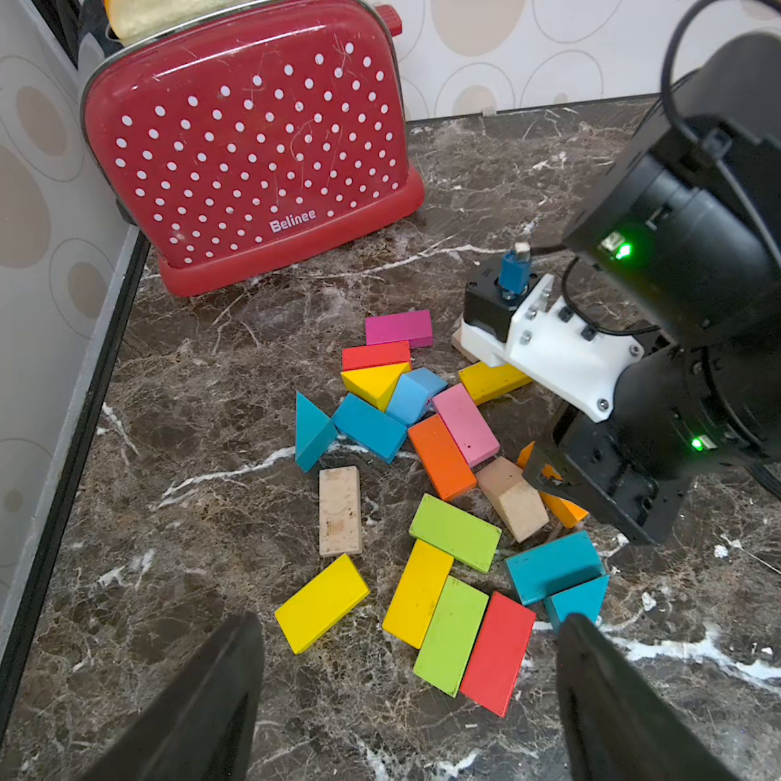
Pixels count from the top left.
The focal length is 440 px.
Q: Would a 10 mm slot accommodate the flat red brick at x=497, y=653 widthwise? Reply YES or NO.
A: NO.
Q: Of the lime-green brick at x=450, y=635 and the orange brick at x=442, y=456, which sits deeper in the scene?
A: The orange brick.
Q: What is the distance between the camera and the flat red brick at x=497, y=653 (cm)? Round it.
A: Roughly 28 cm.
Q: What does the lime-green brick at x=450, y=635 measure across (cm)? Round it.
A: Roughly 3 cm.
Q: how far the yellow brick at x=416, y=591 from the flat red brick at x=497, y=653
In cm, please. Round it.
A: Roughly 6 cm.
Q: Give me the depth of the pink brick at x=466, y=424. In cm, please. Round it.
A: Roughly 35 cm.
